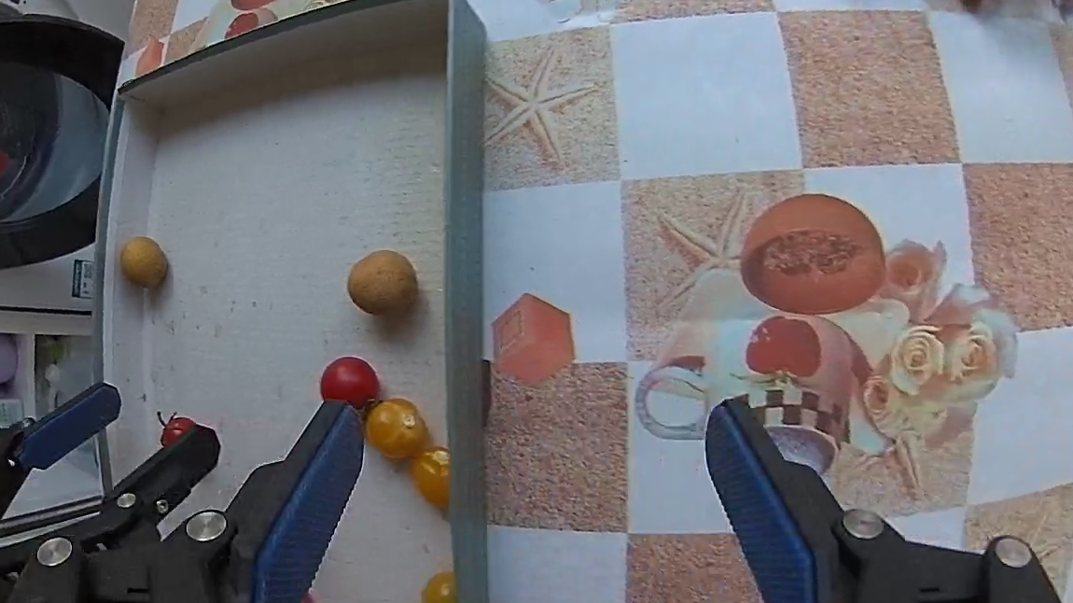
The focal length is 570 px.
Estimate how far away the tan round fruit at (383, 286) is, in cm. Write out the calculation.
Physical size ≈ 2.3 cm
Opposite edges: (383, 250), (383, 315)
Apparent size = 315 − 250 = 65 px
Distance = focal length × physical size / apparent size = 570 × 2.3 / 65 = 20.2 cm
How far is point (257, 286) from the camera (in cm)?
23.8
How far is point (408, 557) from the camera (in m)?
0.206
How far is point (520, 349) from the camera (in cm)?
20.7
